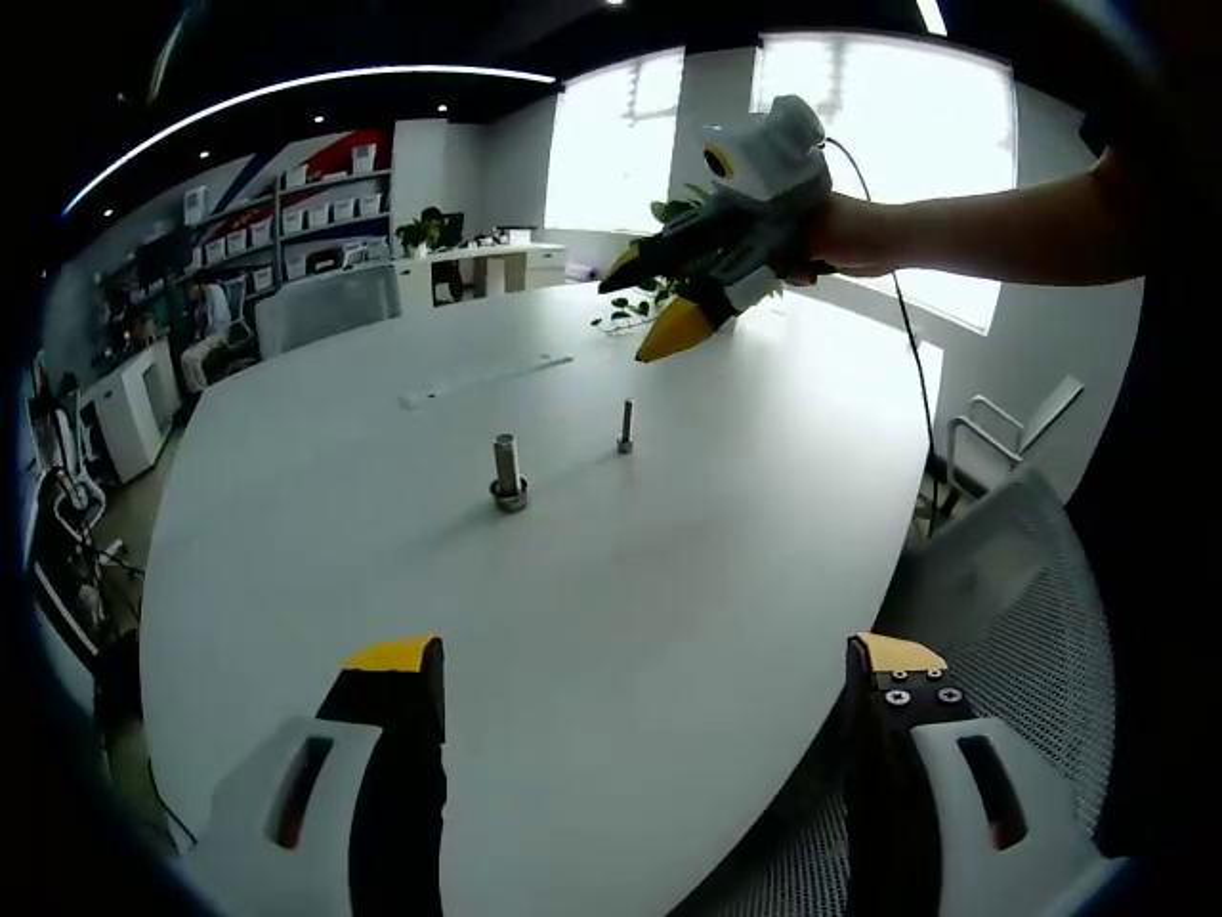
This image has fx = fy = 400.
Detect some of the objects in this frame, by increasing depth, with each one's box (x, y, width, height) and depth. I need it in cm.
- white desk: [141, 285, 785, 632]; 29.0 cm
- white desk: [395, 243, 170, 68]; 325.2 cm
- white storage box: [359, 193, 23, 25]; 329.3 cm

